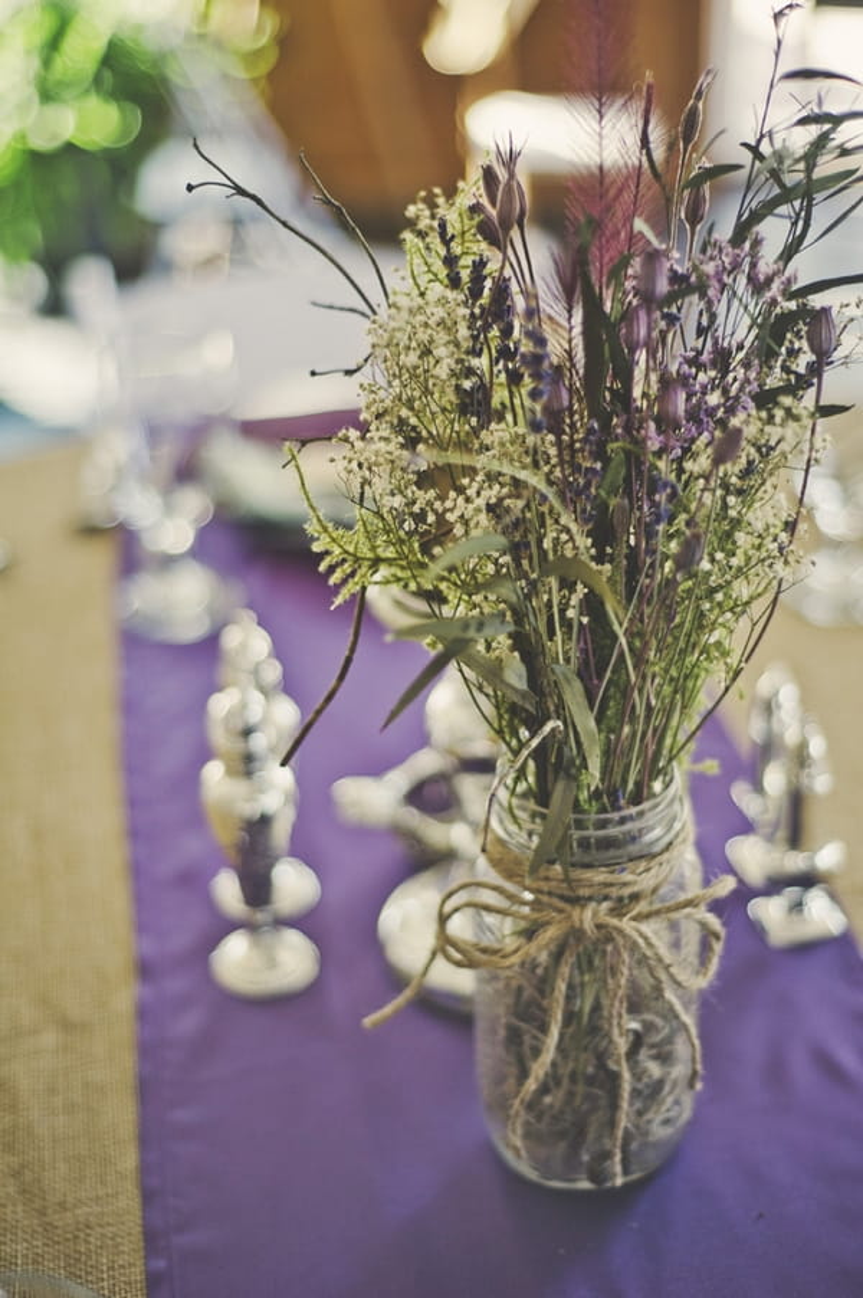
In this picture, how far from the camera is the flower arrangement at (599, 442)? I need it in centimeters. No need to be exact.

Around 68 cm.

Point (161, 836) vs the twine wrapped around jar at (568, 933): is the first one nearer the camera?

No.

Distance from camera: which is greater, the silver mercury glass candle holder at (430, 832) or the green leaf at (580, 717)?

The silver mercury glass candle holder.

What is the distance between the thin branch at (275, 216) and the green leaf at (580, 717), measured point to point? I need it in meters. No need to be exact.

Around 0.20 m.

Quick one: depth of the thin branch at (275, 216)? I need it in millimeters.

Around 636 mm.

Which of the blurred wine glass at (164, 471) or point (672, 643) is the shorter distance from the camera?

Point (672, 643).

